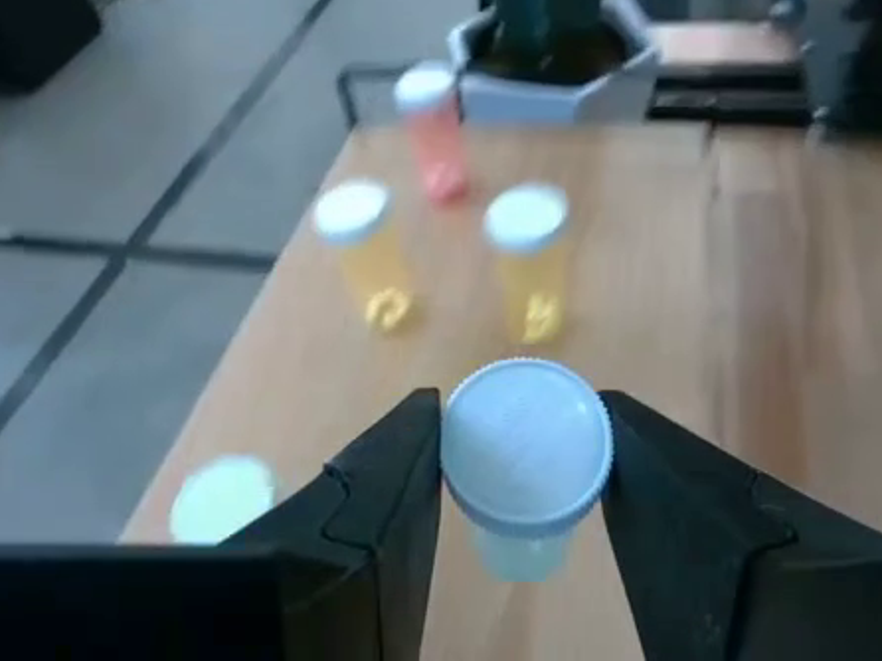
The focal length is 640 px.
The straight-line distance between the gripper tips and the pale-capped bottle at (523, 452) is 0.016 metres.
